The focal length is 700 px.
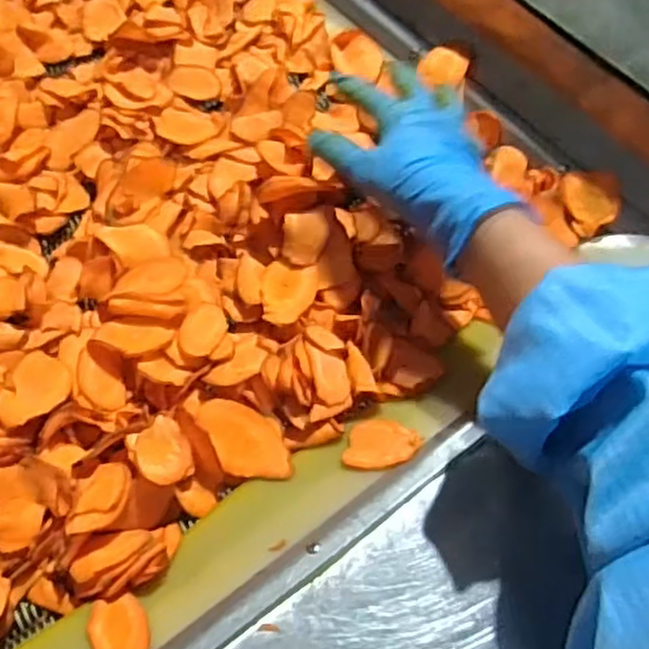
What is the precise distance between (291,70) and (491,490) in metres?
0.406

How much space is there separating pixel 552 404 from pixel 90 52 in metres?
0.511

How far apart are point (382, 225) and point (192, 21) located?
270 millimetres

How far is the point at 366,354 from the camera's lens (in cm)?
49.5

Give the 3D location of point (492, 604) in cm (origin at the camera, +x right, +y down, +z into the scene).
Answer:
(9.2, 15.4, 38.6)

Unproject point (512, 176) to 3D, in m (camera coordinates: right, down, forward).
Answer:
(0.145, -0.114, 0.574)

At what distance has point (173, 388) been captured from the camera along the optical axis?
0.470 metres

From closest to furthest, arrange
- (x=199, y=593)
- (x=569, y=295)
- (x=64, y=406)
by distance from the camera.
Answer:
(x=569, y=295) → (x=199, y=593) → (x=64, y=406)

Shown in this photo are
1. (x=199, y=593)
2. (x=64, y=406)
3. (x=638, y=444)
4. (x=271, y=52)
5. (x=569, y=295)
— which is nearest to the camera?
(x=638, y=444)

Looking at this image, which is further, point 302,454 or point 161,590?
point 302,454

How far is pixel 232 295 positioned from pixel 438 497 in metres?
0.207

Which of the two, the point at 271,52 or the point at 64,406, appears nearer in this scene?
the point at 64,406

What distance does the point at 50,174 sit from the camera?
54.5 centimetres

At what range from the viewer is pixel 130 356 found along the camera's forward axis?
458 millimetres

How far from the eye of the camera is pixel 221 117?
0.577 metres

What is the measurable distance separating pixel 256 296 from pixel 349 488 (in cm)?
15.7

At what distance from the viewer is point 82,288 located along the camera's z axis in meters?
0.485

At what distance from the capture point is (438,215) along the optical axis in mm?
421

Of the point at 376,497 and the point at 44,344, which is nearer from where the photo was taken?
the point at 376,497

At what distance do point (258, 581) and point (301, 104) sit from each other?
0.387m

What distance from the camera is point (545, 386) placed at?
1.061ft

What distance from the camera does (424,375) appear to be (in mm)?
478

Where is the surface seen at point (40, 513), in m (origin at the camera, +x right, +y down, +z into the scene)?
(-0.173, 0.116, 0.410)
